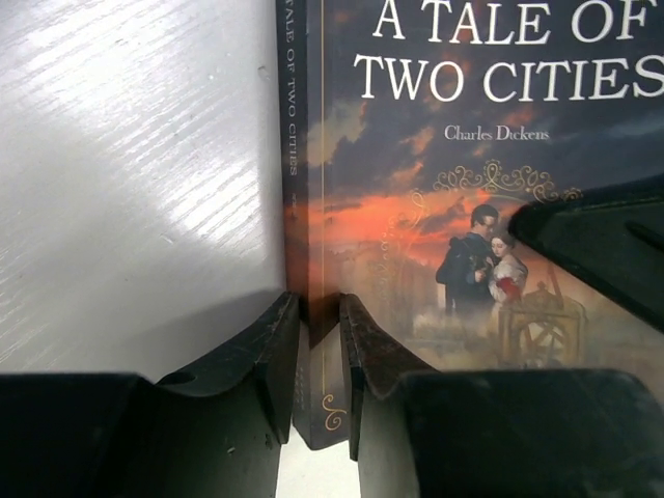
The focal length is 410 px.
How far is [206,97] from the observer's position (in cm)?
12.2

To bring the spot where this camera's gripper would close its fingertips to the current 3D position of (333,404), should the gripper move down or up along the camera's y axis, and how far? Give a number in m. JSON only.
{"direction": "down", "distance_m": 0.039}

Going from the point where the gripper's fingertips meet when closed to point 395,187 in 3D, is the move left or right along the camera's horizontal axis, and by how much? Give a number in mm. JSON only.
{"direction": "right", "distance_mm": 26}

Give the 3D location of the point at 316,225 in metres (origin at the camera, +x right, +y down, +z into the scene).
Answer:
(-0.006, -0.009, 0.132)

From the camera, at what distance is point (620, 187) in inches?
5.49

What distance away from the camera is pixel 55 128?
0.335 ft

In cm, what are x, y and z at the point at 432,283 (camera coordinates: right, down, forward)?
(3.5, 1.0, 14.6)

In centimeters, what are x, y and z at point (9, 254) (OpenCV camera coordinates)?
(-8.3, 0.0, 10.2)

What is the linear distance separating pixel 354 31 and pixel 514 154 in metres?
0.067

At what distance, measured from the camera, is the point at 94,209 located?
0.111 meters

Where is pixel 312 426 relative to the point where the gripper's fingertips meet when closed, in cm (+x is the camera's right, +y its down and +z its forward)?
(-0.2, 4.8, 0.1)

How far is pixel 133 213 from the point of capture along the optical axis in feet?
0.386

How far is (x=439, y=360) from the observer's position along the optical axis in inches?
5.99

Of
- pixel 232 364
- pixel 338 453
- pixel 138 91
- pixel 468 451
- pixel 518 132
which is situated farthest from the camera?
pixel 338 453

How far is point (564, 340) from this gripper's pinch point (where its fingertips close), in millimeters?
94

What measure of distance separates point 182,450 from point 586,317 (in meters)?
0.151

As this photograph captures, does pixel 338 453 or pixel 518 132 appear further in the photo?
pixel 338 453

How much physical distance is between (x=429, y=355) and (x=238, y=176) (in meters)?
0.094

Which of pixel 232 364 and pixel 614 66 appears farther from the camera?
pixel 614 66

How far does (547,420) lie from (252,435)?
5.2 centimetres

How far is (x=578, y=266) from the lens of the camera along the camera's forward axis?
136 millimetres

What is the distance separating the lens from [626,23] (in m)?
0.129

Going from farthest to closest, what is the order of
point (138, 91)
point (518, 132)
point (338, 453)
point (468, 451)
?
point (338, 453)
point (518, 132)
point (138, 91)
point (468, 451)

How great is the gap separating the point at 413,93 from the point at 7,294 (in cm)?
12.9

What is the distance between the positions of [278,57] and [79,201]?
0.243 feet

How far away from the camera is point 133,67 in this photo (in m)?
0.109
